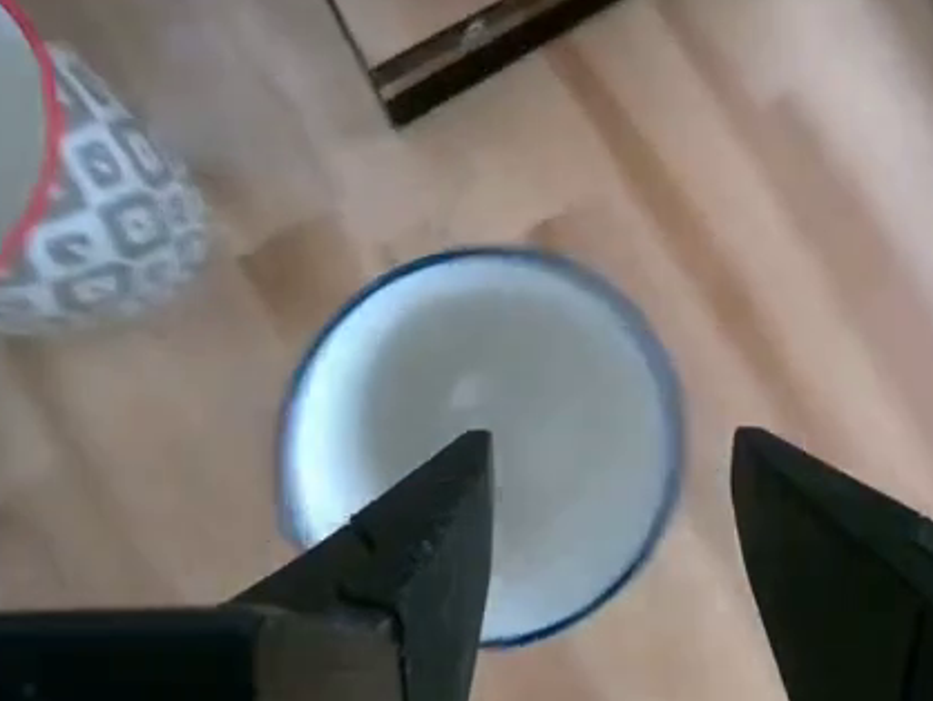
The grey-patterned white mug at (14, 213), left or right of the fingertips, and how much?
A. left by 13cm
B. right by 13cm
A
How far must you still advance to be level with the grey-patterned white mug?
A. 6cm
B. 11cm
A
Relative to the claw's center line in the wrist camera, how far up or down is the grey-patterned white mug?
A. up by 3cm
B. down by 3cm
A
